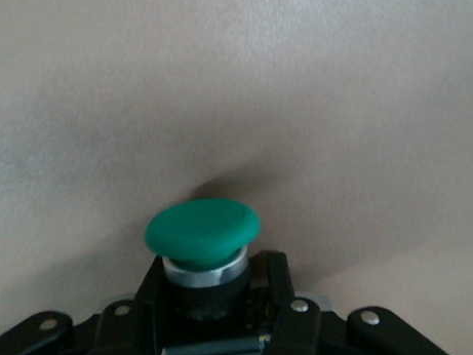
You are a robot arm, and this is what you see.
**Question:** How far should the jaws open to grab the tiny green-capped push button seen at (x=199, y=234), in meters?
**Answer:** 0.036

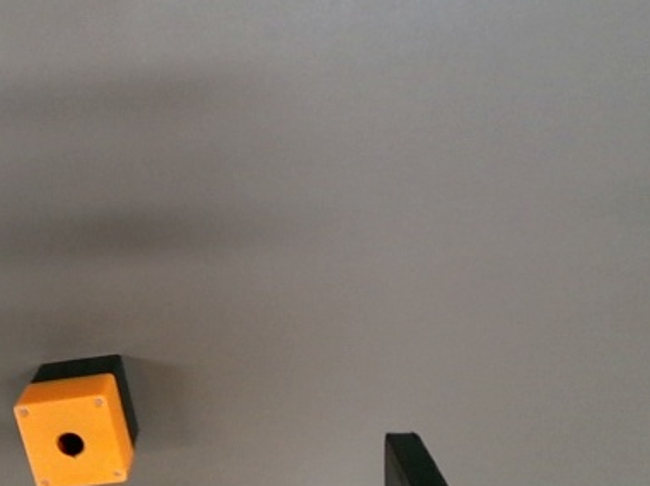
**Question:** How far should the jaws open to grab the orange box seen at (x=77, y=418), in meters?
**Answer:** 0.089

